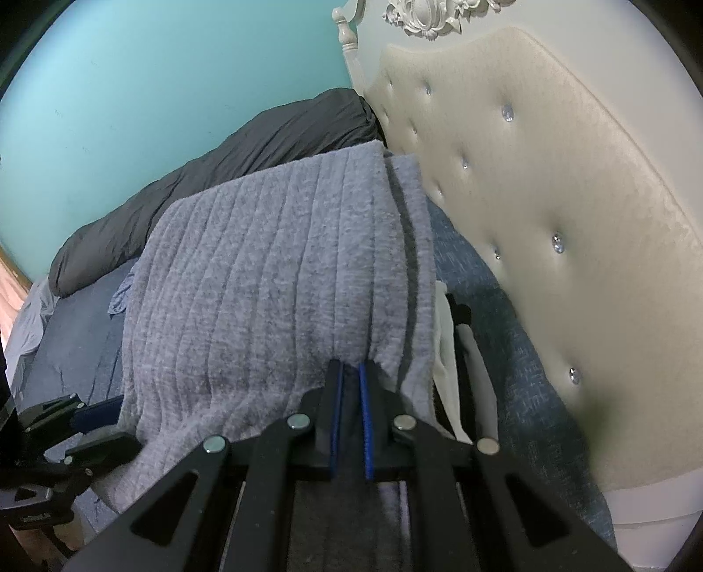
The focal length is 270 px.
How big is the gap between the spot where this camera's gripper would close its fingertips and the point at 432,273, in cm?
6.5

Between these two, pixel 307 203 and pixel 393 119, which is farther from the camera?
pixel 393 119

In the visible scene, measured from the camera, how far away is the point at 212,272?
0.136 m

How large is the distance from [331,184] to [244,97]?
990 mm

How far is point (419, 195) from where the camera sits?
0.462 ft

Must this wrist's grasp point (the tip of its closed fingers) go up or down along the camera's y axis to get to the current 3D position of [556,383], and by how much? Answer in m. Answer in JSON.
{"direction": "down", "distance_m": 0.049}

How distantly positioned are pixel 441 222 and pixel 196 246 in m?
0.398

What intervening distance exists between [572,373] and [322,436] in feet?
0.901

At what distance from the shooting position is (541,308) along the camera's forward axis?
24.4 cm

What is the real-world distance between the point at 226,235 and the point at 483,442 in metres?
0.161

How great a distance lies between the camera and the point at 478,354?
23.3 centimetres

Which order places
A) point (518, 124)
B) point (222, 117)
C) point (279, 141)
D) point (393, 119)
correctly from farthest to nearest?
point (222, 117), point (279, 141), point (393, 119), point (518, 124)

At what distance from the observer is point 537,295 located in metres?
0.249

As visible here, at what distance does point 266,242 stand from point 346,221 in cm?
4.4

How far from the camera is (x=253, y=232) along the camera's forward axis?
0.142 meters

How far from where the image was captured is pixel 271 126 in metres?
0.660

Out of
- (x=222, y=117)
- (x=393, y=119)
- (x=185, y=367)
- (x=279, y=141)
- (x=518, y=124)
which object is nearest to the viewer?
(x=185, y=367)

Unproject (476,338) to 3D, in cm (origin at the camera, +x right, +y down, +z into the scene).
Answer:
(14.7, 3.9, 29.6)

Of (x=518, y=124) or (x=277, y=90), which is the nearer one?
(x=518, y=124)

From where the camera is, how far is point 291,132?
2.090 ft

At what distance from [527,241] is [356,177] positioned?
209mm

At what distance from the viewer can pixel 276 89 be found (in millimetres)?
735

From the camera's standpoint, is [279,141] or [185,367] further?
[279,141]

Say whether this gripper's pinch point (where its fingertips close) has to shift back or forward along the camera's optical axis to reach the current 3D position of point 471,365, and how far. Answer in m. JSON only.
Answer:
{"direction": "forward", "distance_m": 0.097}

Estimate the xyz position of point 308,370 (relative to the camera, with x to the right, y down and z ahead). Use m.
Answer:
(-0.019, 0.028, 0.116)

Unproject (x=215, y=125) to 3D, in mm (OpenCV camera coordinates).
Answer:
(-520, -687, 782)

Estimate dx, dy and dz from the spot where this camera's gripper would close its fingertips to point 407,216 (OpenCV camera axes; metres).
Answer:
(0.029, -0.084, 0.009)
